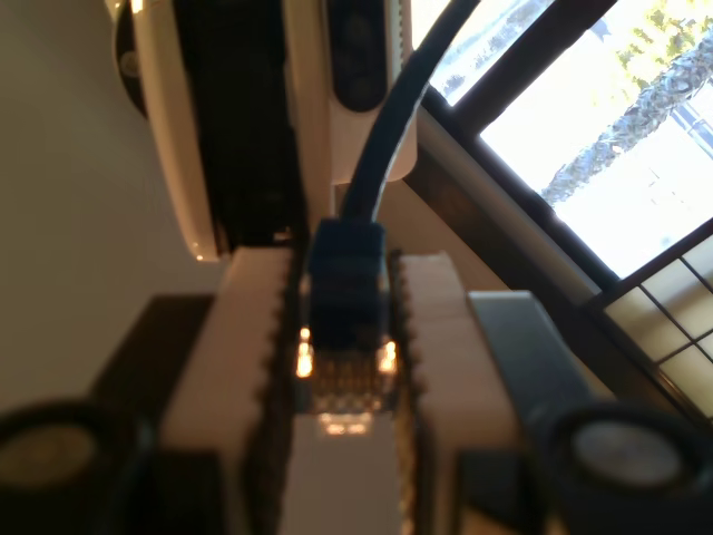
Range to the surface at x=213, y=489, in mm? 71 mm
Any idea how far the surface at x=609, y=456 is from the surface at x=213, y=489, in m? 0.042 m
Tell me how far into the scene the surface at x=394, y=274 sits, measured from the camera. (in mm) 120 mm
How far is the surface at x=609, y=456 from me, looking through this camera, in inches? 2.9 in
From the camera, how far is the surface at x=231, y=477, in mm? 73 mm
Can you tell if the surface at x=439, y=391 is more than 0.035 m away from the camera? Yes
